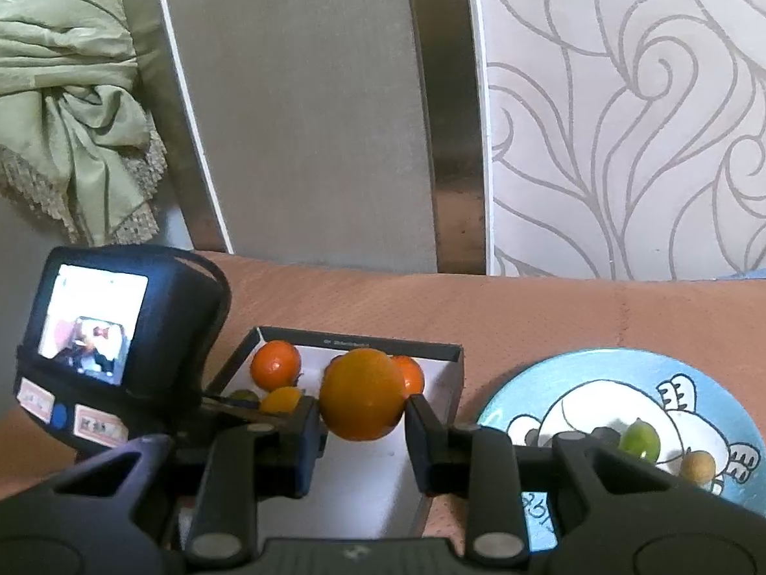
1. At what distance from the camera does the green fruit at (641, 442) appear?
25.6 centimetres from the camera.
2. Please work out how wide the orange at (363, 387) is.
Close to 2.5 centimetres.
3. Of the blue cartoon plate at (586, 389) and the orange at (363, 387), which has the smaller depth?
The orange, I think.
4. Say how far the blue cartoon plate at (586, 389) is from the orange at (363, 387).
That's roughly 24.9 centimetres.
